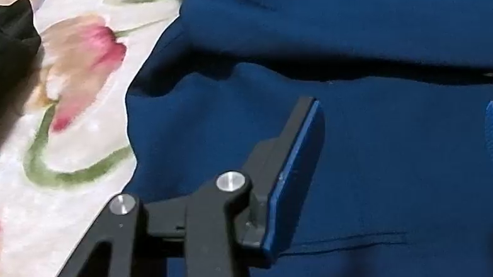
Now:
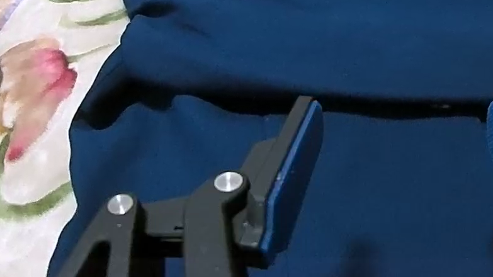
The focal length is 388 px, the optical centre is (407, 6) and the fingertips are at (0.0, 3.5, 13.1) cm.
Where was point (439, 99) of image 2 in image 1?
[484, 67]
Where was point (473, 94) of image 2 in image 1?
out of view
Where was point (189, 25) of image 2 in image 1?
out of view
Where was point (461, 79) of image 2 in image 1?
out of view
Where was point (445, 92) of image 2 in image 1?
[491, 60]
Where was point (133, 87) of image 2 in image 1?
[195, 56]
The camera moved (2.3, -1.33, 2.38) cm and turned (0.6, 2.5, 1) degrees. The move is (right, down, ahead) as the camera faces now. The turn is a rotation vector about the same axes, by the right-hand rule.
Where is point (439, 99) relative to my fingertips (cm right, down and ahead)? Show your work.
In image 1: (484, 67)
Lens distortion: small
With the camera's turn undone = (484, 67) rotated by (-0.6, -2.5, -1) degrees = (468, 69)
Parallax in y = 69 − 99 = -30 px
Pixels from centre = 69 − 6 = 63 px
Depth = (focal length × move down − pixels from centre × move ahead) ÷ parallax = (388 × (-1.33) − 63 × 2.38) ÷ (-30) = (-516.04 − 149.94) ÷ (-30) = -665.98 ÷ (-30) = 22.2 cm
Right of the camera = (x − centre x) × depth ÷ focal length = (439 − 407) × 22.2 ÷ 388 = 1.8 cm
Down from the camera = (y − centre y) × depth ÷ focal length = (99 − 6) × 22.2 ÷ 388 = 5.3 cm
From the fingertips = (right, down, depth) − fingertips = (1.8, 5.3, 22.2) − (0.0, 3.5, 13.1) = (1.8, 1.8, 9.1) cm
Between the fingers? no
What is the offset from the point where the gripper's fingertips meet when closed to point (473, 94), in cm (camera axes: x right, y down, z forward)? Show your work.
In image 1: out of view, so can't triangulate
Depth by eye ≈ 21.7 cm
Right of the camera ≈ 3.8 cm
Down from the camera ≈ 5.1 cm
From the fingertips = (right, down, depth) − fingertips = (3.8, 5.1, 21.7) − (0.0, 3.5, 13.1) = (3.8, 1.6, 8.6) cm
Between the fingers? no
